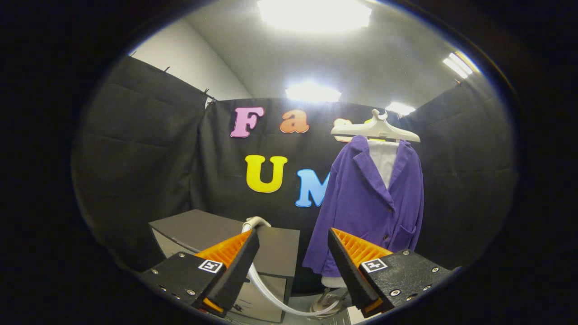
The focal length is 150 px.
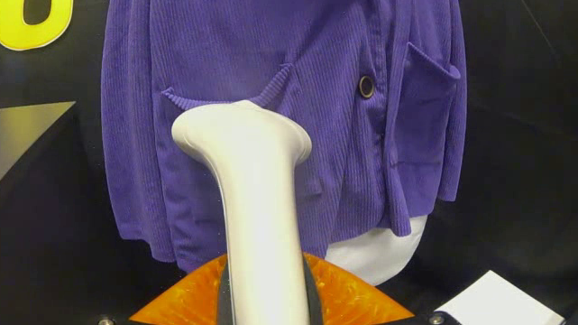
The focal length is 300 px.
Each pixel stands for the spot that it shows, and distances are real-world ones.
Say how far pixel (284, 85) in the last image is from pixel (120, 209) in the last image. 25.2 centimetres
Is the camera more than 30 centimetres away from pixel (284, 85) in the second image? no
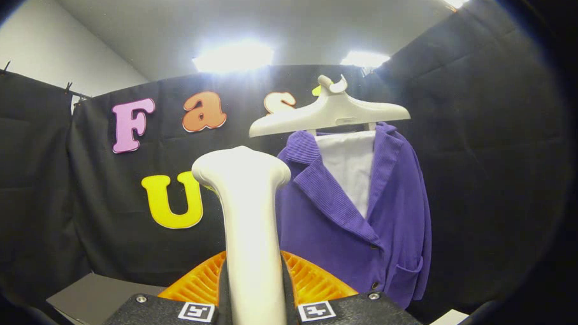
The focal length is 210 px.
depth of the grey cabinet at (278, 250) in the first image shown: 38.1 centimetres
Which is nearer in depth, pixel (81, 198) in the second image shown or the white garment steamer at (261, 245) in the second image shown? the white garment steamer at (261, 245) in the second image shown
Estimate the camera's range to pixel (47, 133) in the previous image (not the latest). 19.6 centimetres
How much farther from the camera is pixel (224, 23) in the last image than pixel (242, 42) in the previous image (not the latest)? 168.0 centimetres
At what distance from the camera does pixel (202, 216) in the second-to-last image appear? 27.3 centimetres
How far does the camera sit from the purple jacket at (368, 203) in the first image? 42.8 centimetres
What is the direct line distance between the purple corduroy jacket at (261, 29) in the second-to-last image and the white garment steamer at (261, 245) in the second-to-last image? 20.7 centimetres
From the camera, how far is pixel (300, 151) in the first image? 110.9 centimetres
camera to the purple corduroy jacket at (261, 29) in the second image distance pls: 23.3 centimetres
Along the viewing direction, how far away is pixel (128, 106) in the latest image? 83.5 centimetres
